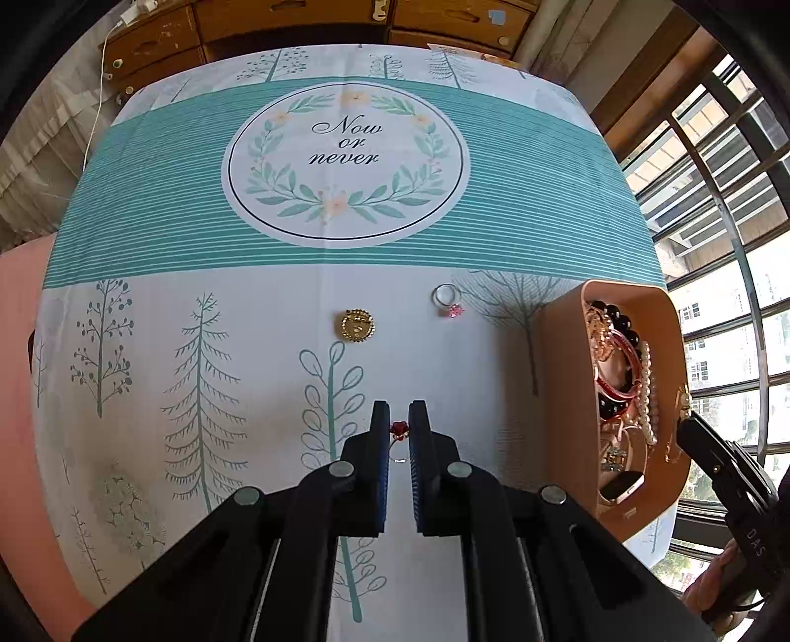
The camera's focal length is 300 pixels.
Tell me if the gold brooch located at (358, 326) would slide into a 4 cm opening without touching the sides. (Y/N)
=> Y
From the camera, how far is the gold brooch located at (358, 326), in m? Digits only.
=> 0.175
